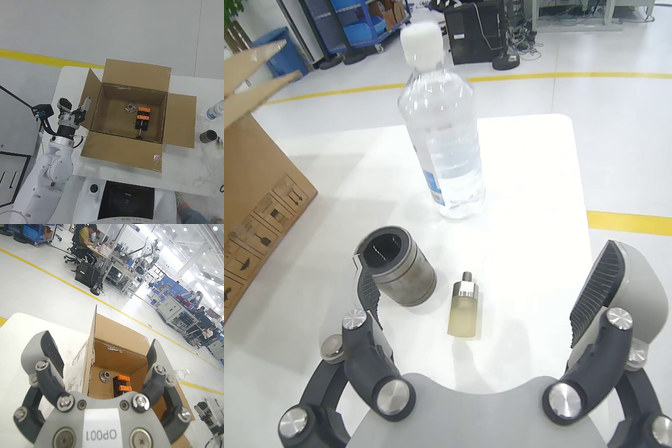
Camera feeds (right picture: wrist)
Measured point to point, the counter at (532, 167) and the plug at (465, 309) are 0.22 m apart.
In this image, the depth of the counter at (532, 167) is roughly 0.33 m.
